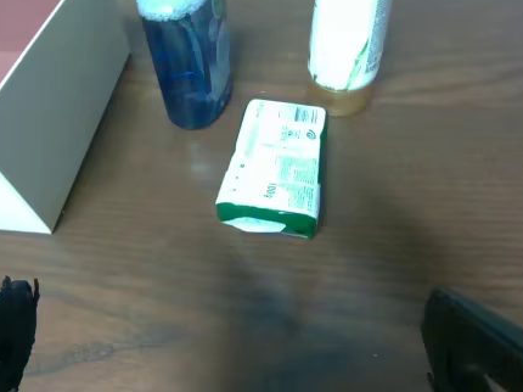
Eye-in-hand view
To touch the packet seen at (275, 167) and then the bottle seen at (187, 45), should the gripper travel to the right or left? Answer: left
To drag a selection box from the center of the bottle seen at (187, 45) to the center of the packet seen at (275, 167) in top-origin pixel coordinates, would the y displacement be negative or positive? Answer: positive
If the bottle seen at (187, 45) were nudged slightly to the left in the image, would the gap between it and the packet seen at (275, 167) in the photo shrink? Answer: no
